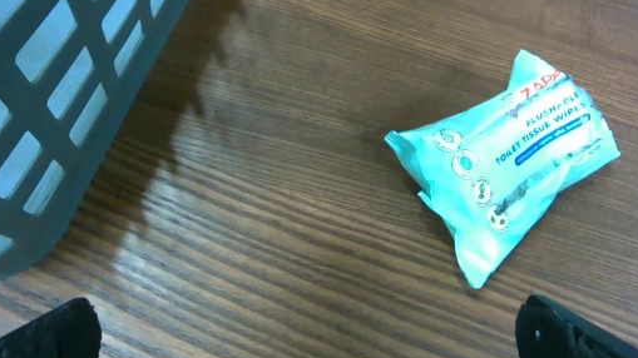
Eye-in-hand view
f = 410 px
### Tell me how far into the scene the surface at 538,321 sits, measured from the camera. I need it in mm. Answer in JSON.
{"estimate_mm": 87}

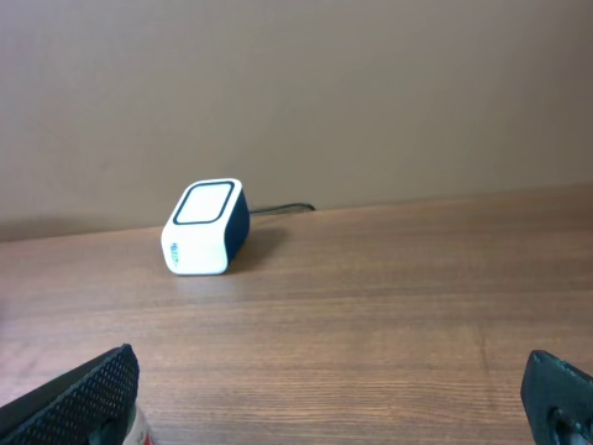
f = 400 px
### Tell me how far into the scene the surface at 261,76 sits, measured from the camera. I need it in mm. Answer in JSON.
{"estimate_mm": 567}

